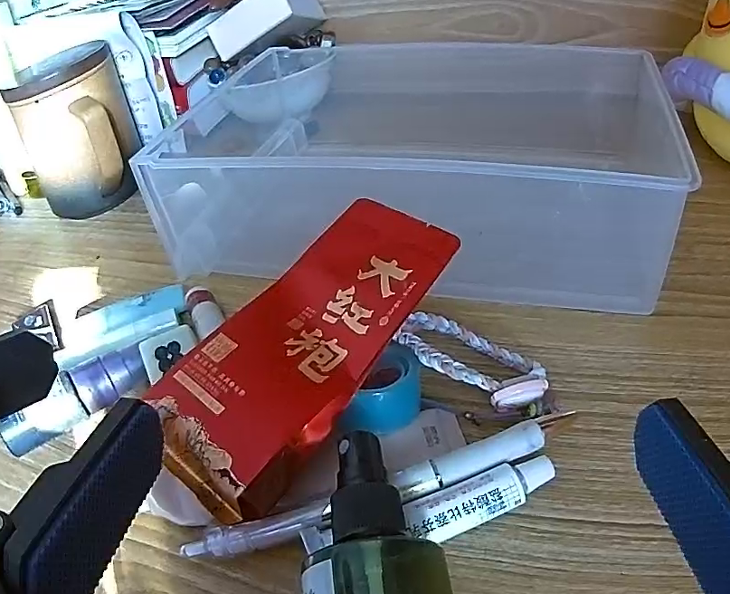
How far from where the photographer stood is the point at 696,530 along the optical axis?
7.6 cm

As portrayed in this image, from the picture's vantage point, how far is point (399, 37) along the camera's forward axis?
1.414 ft

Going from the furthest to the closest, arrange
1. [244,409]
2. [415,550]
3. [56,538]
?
1. [244,409]
2. [415,550]
3. [56,538]

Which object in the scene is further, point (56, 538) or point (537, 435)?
point (537, 435)

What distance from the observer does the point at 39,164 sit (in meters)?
0.35

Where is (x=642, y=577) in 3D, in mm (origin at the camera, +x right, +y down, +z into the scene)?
(87, 93, 148)

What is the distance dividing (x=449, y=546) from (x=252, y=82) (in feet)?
0.98

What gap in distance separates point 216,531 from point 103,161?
0.26m

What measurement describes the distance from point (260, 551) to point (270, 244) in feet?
0.48

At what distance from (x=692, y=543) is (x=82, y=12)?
1.496ft

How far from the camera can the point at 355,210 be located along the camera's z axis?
0.757 ft

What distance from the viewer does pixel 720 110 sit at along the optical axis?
24.2cm

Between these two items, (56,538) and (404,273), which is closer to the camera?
(56,538)

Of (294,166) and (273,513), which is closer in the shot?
(273,513)

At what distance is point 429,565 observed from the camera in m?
0.13

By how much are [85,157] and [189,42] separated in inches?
4.93

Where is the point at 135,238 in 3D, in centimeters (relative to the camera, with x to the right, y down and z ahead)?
(-15.4, -3.7, 35.2)

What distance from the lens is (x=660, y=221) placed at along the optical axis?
0.639ft

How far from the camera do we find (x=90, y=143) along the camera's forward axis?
343 mm

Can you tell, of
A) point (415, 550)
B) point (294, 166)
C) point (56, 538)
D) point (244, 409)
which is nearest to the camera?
point (56, 538)

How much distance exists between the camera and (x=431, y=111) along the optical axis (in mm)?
355

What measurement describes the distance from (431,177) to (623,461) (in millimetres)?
130

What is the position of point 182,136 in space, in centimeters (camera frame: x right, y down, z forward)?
(-10.1, -8.6, 28.6)
